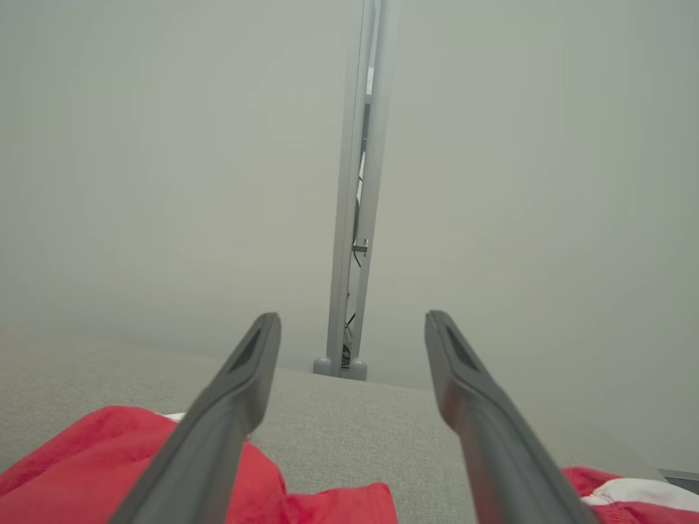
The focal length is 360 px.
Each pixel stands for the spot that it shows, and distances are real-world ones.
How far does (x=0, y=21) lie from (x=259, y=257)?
2.090 ft

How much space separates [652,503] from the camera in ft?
0.841

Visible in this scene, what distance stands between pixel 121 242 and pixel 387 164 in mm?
562

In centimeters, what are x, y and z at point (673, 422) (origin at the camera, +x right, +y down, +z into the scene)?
(68.3, 33.7, 71.2)

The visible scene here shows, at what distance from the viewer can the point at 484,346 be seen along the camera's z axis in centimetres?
72.5

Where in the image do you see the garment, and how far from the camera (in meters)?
(100, 466), 0.203 meters

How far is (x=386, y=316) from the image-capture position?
742 millimetres

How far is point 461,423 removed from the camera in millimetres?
77

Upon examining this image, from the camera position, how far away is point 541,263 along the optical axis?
0.676m

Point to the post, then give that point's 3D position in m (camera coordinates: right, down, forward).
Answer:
[373,183], at (0.043, -0.147, 0.683)

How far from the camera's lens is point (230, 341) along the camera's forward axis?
0.771 meters

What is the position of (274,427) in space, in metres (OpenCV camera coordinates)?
(-0.075, 0.164, 0.344)

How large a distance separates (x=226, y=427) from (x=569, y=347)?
2.623 feet

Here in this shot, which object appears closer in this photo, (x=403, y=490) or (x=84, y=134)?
(x=403, y=490)

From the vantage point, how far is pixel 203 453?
0.061 m

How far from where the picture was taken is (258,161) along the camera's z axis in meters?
0.681

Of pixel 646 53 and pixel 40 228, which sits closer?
pixel 646 53

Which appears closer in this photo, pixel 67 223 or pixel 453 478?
pixel 453 478

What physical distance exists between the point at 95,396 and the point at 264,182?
1.479 ft
